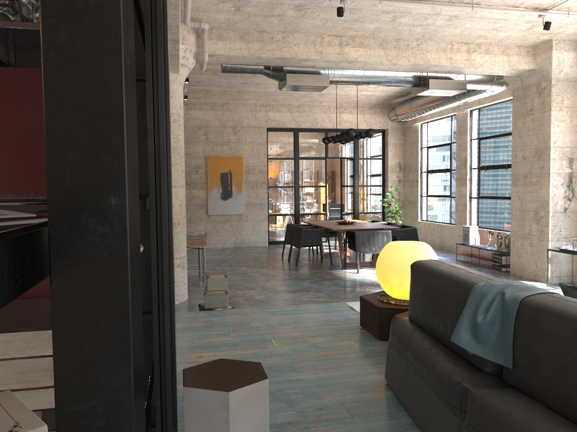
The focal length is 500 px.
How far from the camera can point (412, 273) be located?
2580 millimetres

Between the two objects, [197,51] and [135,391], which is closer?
[135,391]

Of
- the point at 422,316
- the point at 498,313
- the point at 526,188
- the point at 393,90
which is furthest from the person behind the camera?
the point at 393,90

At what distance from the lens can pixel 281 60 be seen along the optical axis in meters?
7.04

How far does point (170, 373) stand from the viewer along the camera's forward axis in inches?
47.8

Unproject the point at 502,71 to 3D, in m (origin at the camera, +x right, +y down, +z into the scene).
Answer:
(3.39, -2.29, 7.90)

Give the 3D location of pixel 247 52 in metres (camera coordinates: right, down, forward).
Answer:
(-0.55, -2.22, 6.76)

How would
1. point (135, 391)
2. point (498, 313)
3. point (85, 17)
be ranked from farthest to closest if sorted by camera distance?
point (498, 313), point (135, 391), point (85, 17)

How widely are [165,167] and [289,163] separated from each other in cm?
1233

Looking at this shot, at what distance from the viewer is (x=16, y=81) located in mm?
1332

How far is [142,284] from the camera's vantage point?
216 cm

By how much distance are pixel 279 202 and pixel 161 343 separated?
12.2 meters

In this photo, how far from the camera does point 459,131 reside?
1108 cm

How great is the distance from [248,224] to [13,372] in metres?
11.8

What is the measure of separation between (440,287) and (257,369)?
88 centimetres

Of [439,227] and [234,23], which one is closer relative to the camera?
[234,23]

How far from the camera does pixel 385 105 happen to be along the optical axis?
1369cm

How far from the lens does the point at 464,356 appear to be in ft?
6.60

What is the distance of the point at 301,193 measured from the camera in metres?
13.6

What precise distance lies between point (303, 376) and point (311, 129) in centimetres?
1116

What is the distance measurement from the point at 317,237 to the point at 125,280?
31.2ft

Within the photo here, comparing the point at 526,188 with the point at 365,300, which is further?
the point at 526,188

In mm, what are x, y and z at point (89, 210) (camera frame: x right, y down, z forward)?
(-104, -3, 262)
